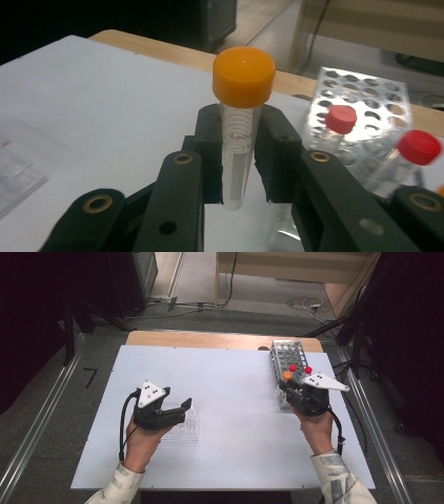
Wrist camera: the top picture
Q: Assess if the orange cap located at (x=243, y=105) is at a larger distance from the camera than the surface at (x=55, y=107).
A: Nope.
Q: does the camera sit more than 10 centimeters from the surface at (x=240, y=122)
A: Nope.
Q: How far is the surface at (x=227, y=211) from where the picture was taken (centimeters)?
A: About 24.2 centimeters.
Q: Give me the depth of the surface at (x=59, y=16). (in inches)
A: About 37.7 inches.
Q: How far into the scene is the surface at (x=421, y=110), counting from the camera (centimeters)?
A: About 39.4 centimeters.
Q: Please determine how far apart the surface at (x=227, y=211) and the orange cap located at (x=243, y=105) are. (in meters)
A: About 0.201 meters.
